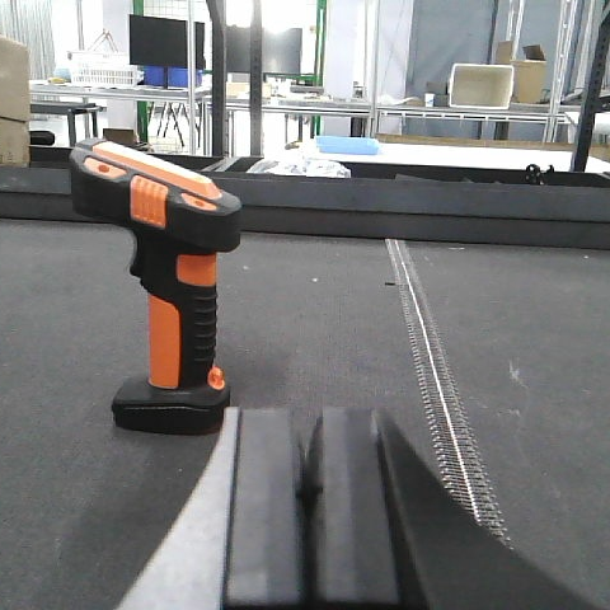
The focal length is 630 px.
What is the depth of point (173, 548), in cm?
8.4
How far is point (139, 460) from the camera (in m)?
0.39
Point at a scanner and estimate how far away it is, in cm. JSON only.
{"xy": [168, 292], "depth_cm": 40.2}
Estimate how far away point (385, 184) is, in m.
0.91
